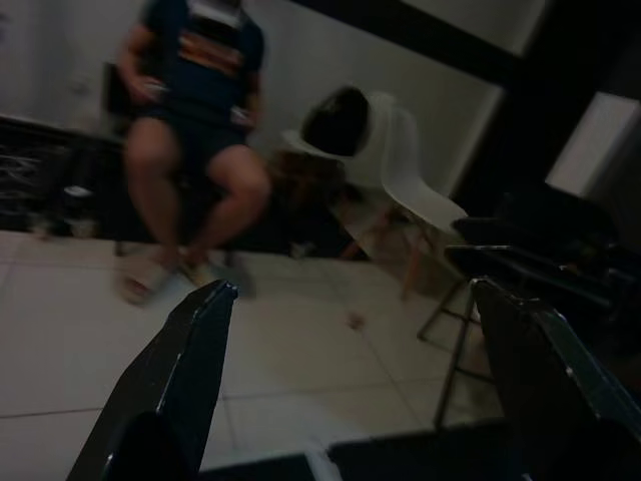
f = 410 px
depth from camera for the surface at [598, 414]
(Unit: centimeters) ~6.5 cm
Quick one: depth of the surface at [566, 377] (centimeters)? ~7.1 cm
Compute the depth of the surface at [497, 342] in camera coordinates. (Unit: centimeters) ~9.2 cm
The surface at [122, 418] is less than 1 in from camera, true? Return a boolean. false
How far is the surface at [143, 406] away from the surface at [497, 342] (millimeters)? ~74 mm
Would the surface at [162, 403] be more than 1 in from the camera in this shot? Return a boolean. true
